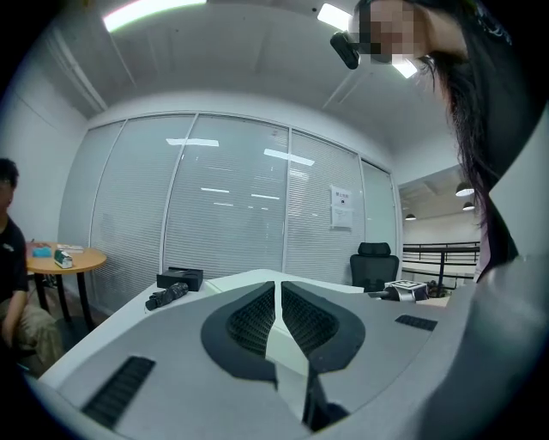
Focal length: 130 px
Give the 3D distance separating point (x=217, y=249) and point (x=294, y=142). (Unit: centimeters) 130.9
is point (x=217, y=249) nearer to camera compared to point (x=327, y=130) yes
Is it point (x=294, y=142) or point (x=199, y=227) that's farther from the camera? point (x=294, y=142)
